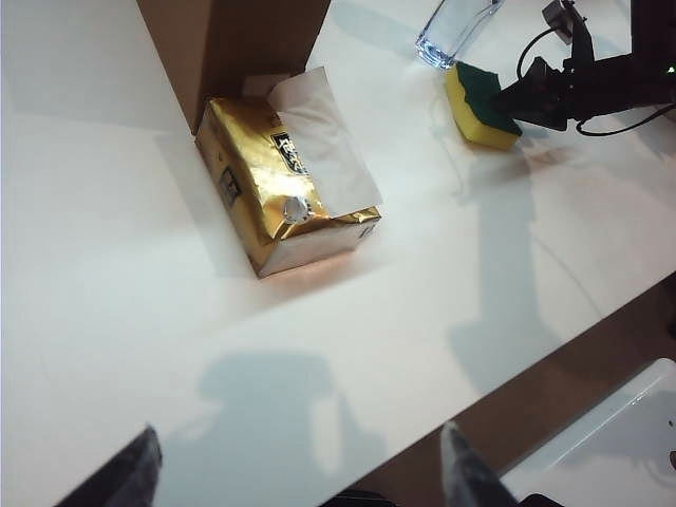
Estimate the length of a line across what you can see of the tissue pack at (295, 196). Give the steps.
Real span ≈ 14.1 cm
Endpoints: (249, 97), (323, 257)
Apparent span = √((323 − 249)² + (257 − 97)²) = 176 px
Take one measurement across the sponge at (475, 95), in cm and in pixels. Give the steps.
Real span ≈ 11.3 cm
Endpoints: (461, 63), (498, 148)
Apparent span = √((498 − 461)² + (148 − 63)²) = 93 px
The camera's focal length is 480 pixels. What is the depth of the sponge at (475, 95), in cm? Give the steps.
Depth = focal length × real span / apparent span = 480 × 11.3 / 93 = 58.3 cm
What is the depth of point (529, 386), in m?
0.46
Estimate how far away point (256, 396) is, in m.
0.34
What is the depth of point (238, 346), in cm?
35.0
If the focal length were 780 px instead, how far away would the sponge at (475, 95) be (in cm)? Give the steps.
Depth = focal length × real span / apparent span = 780 × 11.3 / 93 = 94.8 cm
